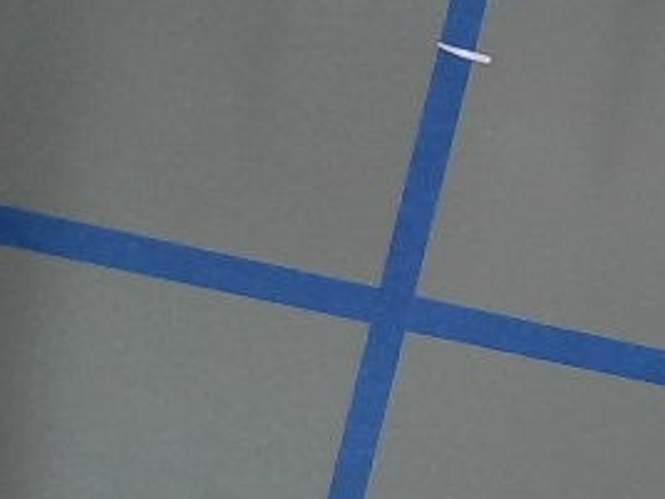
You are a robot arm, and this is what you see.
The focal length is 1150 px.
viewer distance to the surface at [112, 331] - 12.1 inches
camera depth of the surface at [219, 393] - 12.3 inches
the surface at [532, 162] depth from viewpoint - 12.4 inches
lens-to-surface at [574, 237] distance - 12.5 inches
